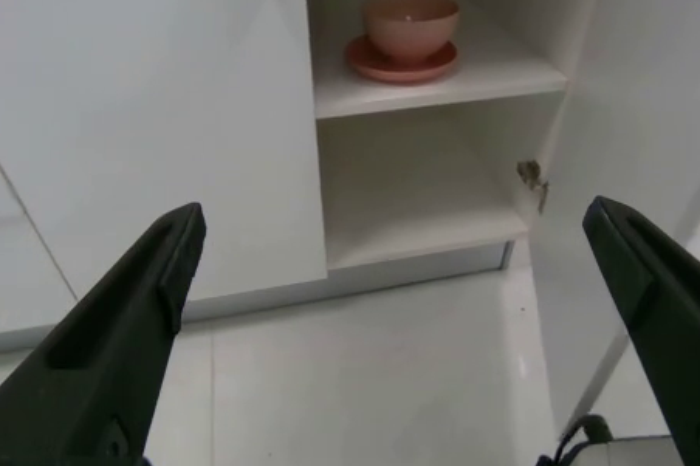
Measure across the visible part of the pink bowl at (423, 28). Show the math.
True span ≈ 12.3 cm
Opposite edges: (366, 28), (454, 28)
Span in the image = 454 - 366 = 88 px
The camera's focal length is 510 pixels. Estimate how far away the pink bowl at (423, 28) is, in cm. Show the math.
Depth = focal length × true span / span in the image = 510 × 12.3 / 88 = 71.3 cm
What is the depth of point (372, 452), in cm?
72.3
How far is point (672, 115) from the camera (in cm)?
56.9
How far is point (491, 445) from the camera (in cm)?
73.3
